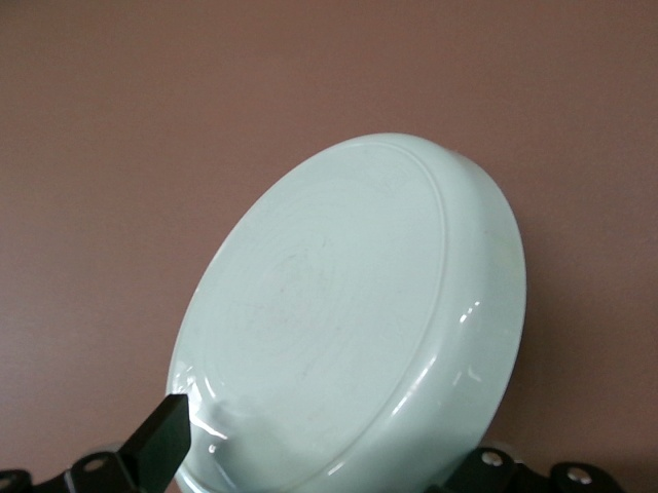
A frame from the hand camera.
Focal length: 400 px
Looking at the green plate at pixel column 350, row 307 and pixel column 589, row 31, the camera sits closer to the green plate at pixel column 350, row 307.
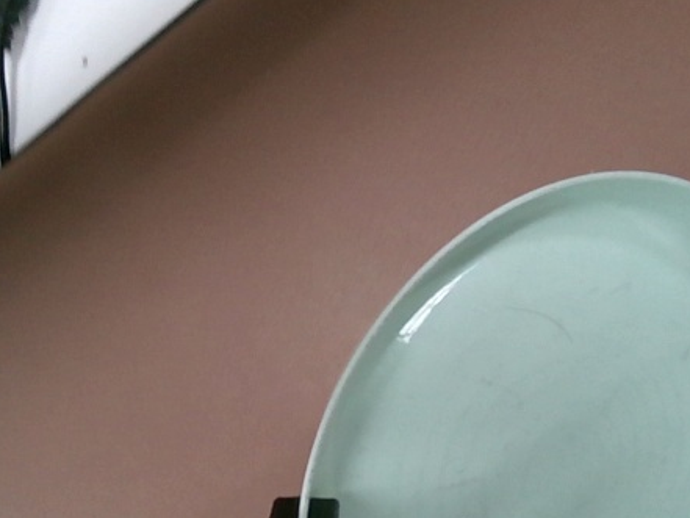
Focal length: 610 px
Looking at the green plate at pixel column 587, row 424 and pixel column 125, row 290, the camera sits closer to the green plate at pixel column 587, row 424.
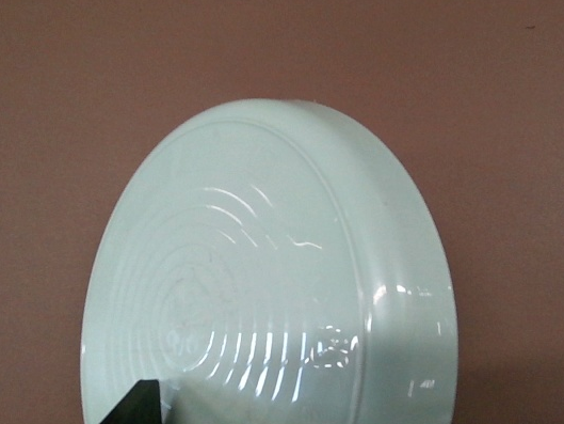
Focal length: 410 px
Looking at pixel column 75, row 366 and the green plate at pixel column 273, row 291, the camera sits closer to the green plate at pixel column 273, row 291.
